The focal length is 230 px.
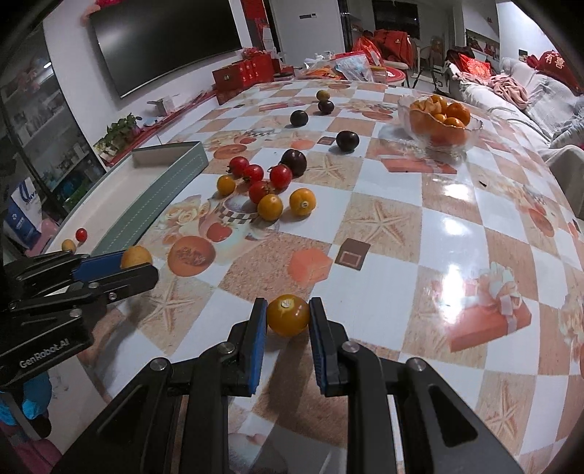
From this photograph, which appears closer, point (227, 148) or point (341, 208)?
point (341, 208)

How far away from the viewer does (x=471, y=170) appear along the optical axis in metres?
0.19

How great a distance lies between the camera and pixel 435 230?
15.2cm

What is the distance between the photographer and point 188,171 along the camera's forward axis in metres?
0.24

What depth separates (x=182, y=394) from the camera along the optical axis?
63 millimetres

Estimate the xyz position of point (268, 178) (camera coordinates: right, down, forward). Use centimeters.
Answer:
(-1.9, -7.3, 22.4)

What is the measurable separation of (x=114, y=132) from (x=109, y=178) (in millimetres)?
1697

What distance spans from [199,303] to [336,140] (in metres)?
0.22

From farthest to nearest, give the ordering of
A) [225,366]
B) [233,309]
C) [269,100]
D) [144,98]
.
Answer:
[144,98] → [269,100] → [233,309] → [225,366]

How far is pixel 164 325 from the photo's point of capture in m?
0.14

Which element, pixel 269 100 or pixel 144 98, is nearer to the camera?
pixel 269 100

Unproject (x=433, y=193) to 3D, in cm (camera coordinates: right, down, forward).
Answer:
(14.0, -5.4, 17.5)

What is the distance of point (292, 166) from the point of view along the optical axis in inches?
8.24

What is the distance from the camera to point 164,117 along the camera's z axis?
156.5 centimetres

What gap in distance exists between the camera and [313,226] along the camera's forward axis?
17.5 cm

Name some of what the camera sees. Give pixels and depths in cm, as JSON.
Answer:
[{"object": "round yellow tomato", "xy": [288, 314], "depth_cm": 10.7}]

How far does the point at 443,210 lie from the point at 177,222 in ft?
0.84

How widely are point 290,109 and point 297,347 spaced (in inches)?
15.53
